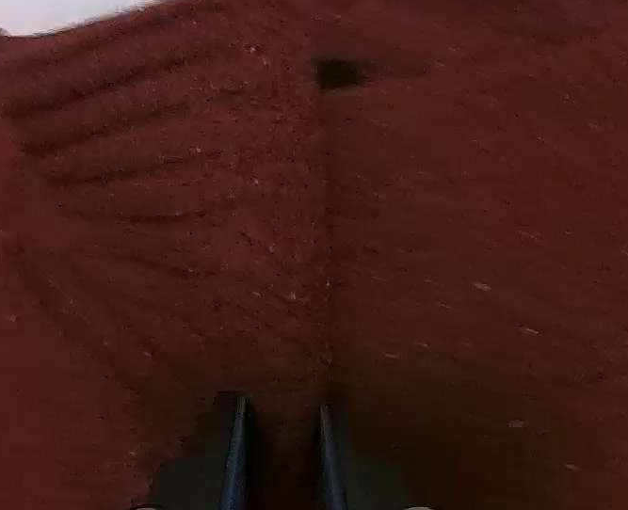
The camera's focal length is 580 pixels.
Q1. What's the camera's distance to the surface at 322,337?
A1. About 13.7 cm.

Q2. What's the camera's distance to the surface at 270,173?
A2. About 15.0 cm.

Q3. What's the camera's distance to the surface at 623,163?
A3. About 13.1 cm.

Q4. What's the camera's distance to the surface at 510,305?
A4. About 13.2 cm.

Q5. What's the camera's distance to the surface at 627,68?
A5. About 13.6 cm.

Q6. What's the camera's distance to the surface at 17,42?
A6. About 20.3 cm.

